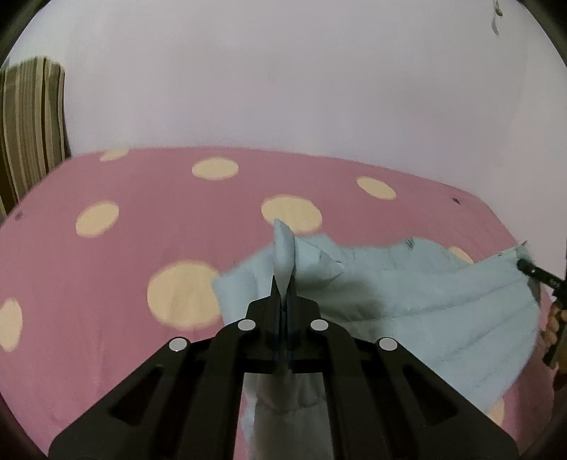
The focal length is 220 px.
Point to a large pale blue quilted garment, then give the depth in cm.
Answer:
(408, 294), 24.8 cm

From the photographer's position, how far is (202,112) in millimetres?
501

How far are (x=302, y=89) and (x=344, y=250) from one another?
442mm

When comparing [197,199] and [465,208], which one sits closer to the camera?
[197,199]

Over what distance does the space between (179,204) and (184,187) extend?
0.060m

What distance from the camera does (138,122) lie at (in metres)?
0.480

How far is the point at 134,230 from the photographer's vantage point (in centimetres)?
28.5

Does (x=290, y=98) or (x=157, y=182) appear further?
(x=290, y=98)

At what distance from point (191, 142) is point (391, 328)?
0.636 m

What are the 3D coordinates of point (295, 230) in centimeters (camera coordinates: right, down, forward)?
(1.6, -0.3, 34.6)

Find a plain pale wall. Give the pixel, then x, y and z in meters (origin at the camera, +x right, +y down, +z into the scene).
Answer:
(284, 78), at (-0.005, -0.401, 0.464)

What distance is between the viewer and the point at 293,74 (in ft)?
1.500

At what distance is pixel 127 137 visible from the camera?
0.499 m

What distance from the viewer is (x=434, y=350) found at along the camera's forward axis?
19.2 centimetres

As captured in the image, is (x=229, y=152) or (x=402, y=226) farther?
(x=229, y=152)

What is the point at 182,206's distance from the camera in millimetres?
349

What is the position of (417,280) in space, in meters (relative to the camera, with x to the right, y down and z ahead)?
(0.189, 0.068, 0.267)

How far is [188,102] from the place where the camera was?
1.560 feet

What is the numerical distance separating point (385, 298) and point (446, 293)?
118 mm
